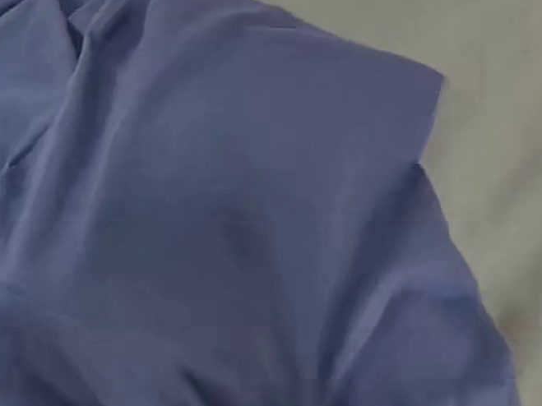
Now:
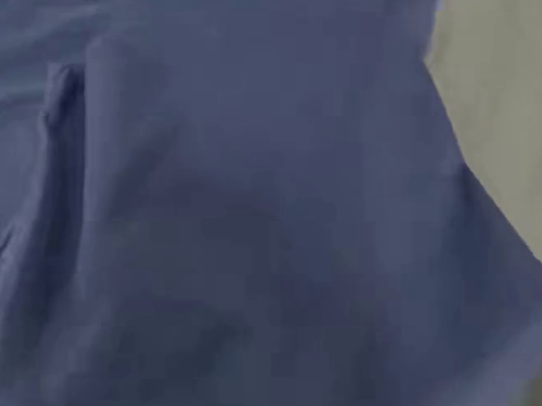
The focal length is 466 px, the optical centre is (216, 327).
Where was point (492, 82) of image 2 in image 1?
[444, 130]
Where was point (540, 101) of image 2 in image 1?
[489, 150]
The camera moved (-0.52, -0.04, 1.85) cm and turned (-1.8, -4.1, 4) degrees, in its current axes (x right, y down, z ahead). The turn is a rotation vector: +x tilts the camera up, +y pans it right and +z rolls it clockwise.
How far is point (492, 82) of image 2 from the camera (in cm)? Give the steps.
In image 1: (444, 130)
Lens distortion: too large to triangulate
Depth by eye ≈ 16.0 cm
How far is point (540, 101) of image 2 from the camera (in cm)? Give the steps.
In image 1: (489, 150)
Lens distortion: too large to triangulate
Depth by eye ≈ 15.3 cm
